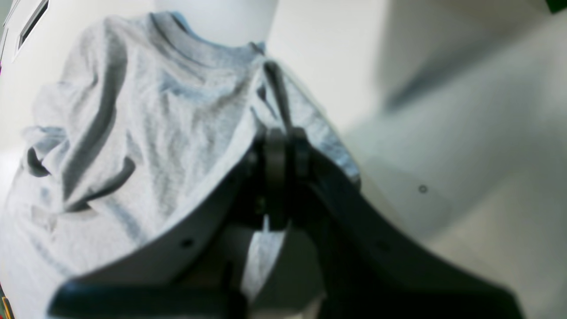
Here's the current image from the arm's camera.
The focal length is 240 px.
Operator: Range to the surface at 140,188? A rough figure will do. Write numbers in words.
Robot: two hundred seventy-seven millimetres
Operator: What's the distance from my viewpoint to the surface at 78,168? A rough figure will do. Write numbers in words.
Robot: three hundred twenty-two millimetres
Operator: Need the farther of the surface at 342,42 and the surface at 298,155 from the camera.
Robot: the surface at 342,42
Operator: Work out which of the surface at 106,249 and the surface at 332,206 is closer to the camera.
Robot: the surface at 332,206
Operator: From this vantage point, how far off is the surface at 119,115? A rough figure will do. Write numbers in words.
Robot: two hundred ninety-nine millimetres
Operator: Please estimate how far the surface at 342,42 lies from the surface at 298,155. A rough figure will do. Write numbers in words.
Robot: one hundred thirty-eight millimetres
